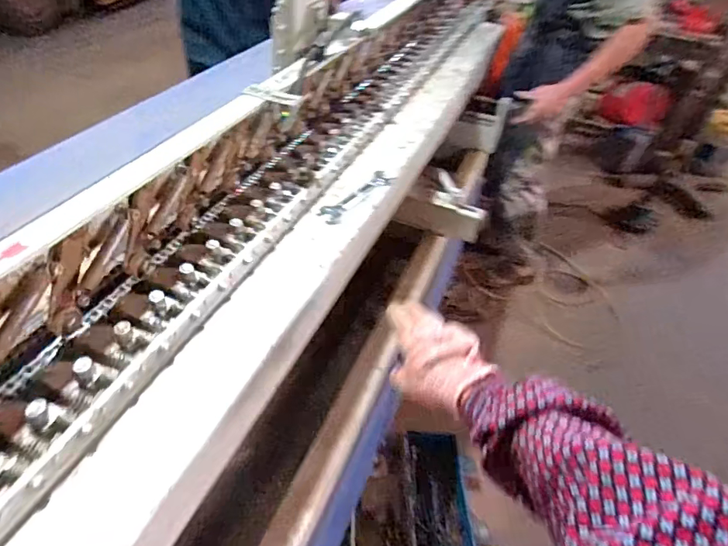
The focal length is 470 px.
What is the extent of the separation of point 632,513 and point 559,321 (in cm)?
190.0

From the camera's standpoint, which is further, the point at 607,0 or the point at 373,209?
the point at 607,0

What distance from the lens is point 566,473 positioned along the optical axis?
357 mm

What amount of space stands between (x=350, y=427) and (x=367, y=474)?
1.718ft

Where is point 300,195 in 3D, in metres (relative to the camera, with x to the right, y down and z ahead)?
(-0.109, -0.132, 0.789)

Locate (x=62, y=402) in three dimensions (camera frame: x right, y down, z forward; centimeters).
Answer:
(-31.8, 13.7, 46.7)

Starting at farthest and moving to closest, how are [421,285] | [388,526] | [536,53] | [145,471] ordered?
[536,53], [388,526], [421,285], [145,471]

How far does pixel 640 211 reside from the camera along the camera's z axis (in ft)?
7.877

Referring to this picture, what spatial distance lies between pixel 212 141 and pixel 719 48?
8.027 ft

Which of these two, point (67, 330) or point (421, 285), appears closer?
point (67, 330)

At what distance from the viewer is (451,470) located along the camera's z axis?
1.276 meters

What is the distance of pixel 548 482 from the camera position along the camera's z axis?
0.372 m

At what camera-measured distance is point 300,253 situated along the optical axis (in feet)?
2.320

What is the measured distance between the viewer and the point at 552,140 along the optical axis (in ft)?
5.243

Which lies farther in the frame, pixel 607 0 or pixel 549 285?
pixel 549 285

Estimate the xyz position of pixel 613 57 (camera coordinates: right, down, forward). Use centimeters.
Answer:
(63.1, -55.1, 126.0)

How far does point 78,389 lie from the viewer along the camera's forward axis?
1.565 feet

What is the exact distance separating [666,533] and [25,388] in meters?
0.599

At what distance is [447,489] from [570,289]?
3.676 feet

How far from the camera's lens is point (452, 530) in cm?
124.0

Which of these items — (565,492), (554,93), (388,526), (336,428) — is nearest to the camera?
(565,492)

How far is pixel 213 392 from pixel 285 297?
0.173 m

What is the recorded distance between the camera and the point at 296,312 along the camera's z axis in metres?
0.620
